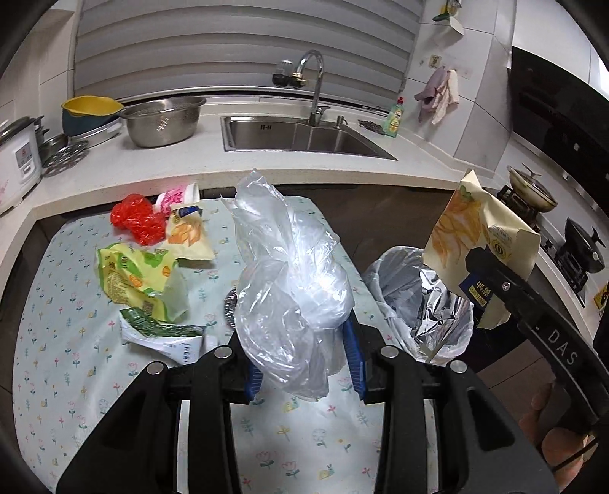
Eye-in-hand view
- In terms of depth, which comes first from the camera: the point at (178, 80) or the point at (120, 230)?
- the point at (120, 230)
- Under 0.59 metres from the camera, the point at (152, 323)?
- yes
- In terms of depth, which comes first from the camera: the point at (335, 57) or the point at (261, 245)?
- the point at (261, 245)
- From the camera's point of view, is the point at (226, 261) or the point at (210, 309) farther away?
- the point at (226, 261)
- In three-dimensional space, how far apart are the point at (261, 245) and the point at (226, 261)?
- around 0.289 metres
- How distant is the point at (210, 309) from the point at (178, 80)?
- around 0.952 metres
